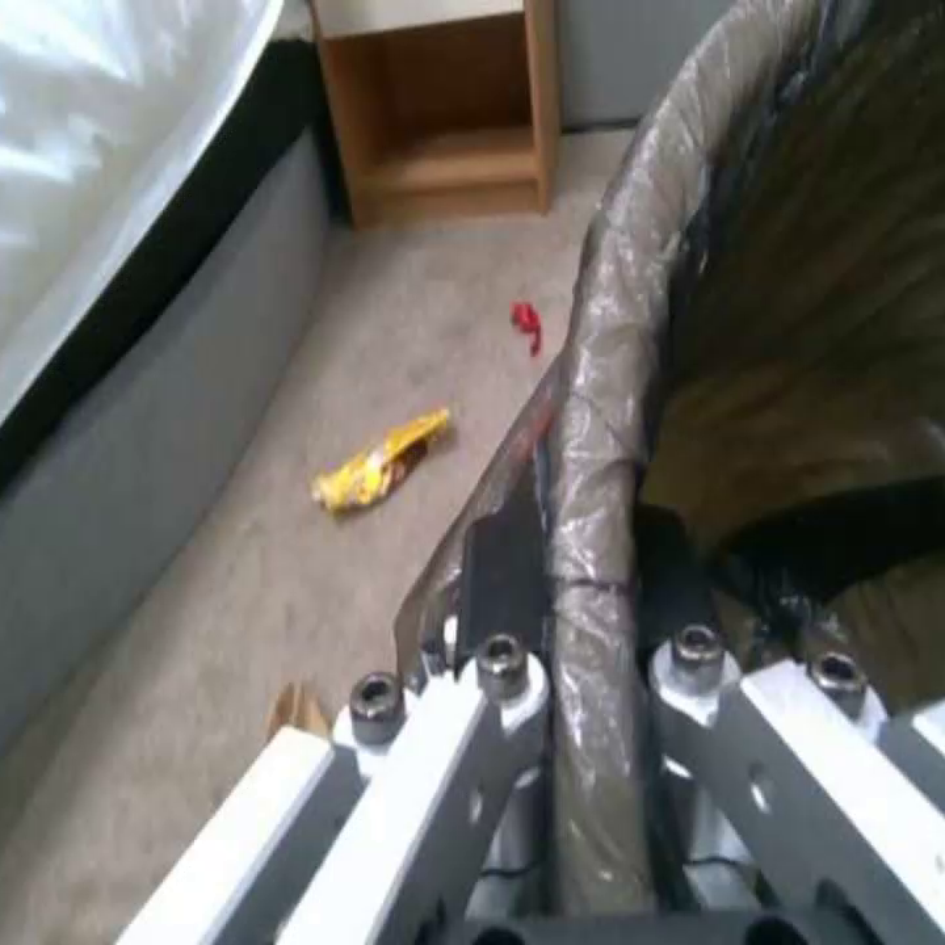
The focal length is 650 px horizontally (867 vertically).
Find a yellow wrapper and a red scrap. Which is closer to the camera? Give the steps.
Yellow wrapper: at (385, 460), depth ≈ 83.1 cm
Red scrap: at (525, 327), depth ≈ 100.0 cm
Comparison: 83.1 < 100.0
Closer: yellow wrapper
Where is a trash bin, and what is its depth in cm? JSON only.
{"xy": [616, 341], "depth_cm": 11.9}
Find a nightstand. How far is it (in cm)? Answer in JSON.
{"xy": [445, 120], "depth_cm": 140.8}
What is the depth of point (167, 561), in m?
0.763
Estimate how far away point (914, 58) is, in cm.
15.7
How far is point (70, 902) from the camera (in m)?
0.524
